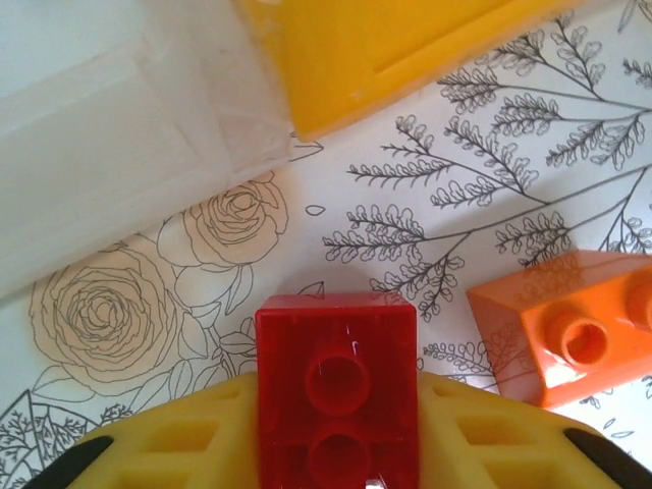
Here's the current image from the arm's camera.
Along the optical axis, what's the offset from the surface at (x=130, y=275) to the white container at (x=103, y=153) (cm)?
-3.9
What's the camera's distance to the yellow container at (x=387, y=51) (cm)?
6.4
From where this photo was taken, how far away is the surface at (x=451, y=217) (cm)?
10.1
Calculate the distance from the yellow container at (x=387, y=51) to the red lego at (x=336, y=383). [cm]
6.1
